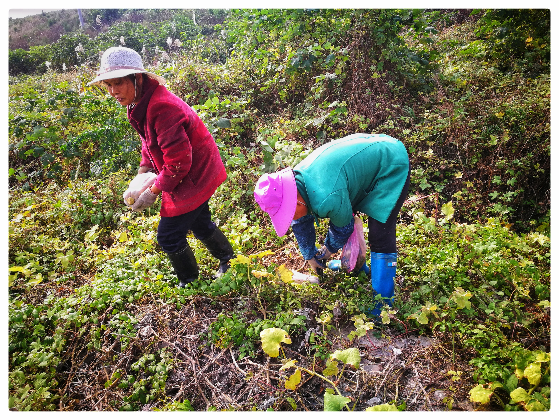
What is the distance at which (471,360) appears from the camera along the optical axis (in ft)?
5.48

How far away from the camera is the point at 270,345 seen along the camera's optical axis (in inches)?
64.4

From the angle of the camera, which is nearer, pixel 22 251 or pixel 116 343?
pixel 116 343

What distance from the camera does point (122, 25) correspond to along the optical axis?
5.72 meters

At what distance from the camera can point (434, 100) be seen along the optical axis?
156 inches

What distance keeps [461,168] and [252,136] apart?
265cm

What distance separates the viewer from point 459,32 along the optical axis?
204 inches

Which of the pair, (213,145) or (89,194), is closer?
(213,145)

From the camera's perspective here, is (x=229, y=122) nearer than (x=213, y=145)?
No

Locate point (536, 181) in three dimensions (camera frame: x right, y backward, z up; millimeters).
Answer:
(2576, -3031, 289)

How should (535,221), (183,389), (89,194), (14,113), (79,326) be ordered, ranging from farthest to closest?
(14,113)
(89,194)
(535,221)
(79,326)
(183,389)

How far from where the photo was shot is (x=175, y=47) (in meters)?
6.22

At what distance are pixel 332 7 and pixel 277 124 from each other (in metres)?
1.43

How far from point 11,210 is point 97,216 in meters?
1.12

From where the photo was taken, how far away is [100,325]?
2.10m

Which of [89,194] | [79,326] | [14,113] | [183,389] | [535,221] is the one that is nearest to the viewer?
[183,389]

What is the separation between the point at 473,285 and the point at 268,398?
167cm

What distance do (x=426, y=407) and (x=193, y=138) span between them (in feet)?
6.62

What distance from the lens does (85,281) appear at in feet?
8.52

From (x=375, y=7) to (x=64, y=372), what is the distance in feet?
10.5

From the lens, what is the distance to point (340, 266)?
2.39 metres

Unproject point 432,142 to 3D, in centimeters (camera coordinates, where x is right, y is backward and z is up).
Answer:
(173, -342, 76)

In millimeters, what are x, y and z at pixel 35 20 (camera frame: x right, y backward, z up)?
(-3352, -4152, 2604)
